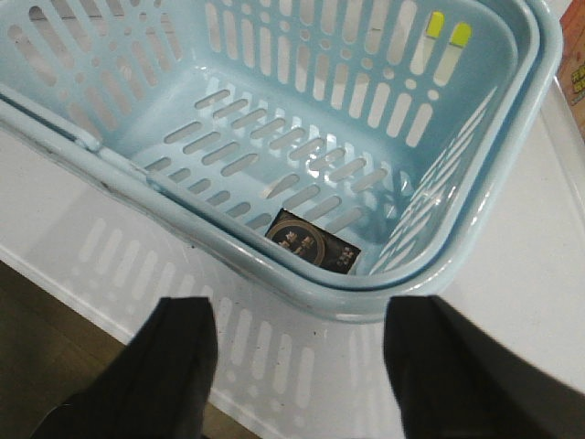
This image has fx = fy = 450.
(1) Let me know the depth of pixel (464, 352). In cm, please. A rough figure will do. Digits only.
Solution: 9
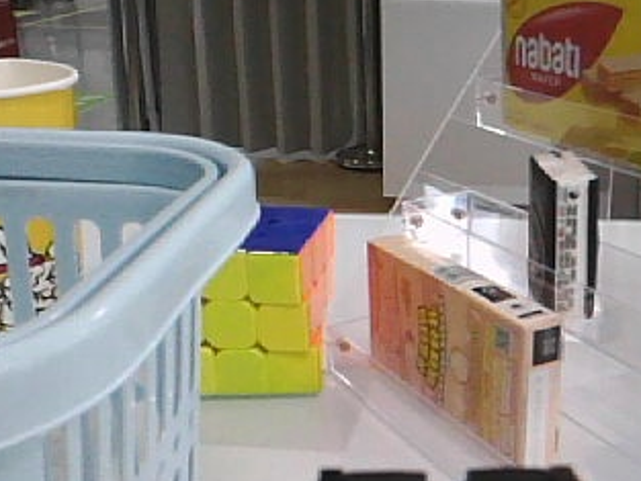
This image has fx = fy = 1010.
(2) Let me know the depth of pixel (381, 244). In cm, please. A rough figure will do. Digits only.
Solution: 58
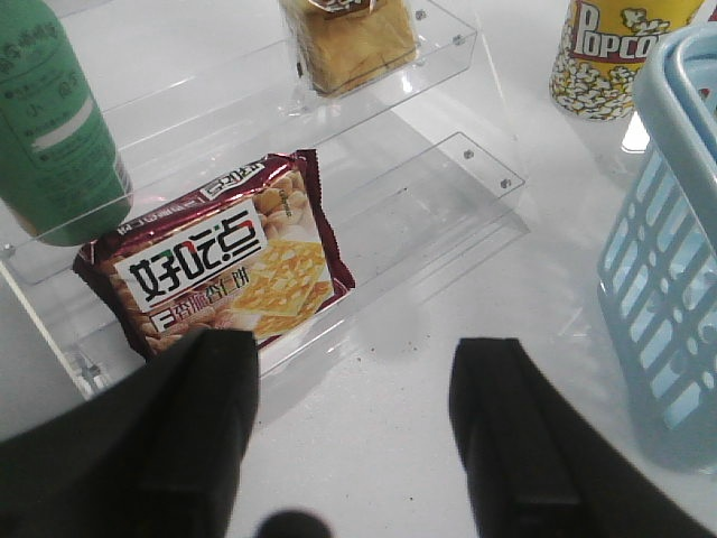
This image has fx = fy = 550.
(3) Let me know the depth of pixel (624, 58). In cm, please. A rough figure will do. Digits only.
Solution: 48
